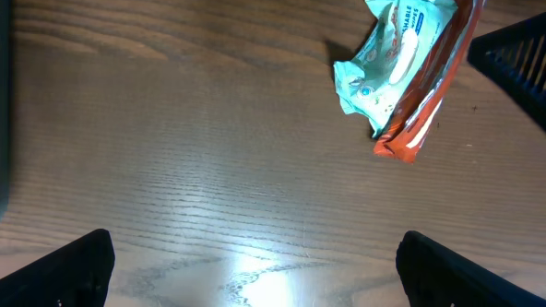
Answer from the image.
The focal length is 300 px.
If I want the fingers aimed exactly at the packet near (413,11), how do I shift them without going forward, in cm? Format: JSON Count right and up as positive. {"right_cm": 12.3, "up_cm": 6.2}
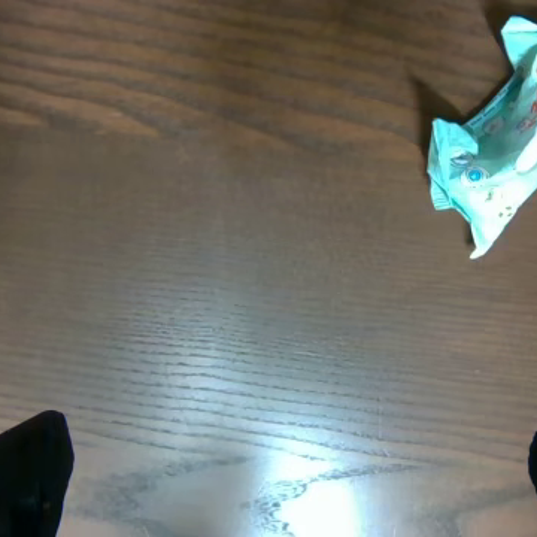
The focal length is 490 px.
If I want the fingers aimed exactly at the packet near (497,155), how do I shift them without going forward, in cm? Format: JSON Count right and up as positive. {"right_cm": 9.8, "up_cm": 1.8}
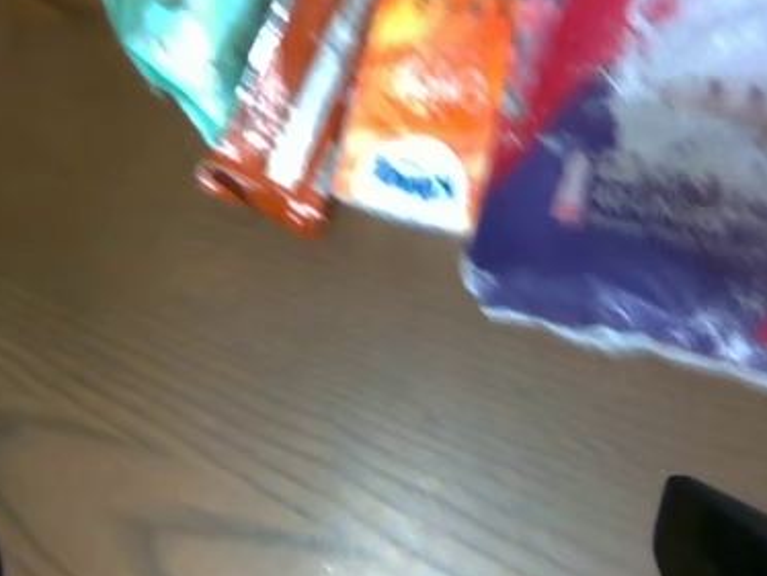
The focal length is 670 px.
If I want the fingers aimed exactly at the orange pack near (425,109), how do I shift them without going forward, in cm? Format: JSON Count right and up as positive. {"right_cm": 3.6, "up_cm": 4.2}
